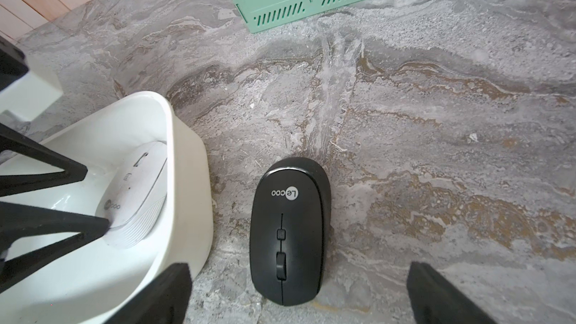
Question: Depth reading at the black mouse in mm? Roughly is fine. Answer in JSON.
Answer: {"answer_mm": 169}

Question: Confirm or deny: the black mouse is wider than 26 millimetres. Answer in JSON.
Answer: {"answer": true}

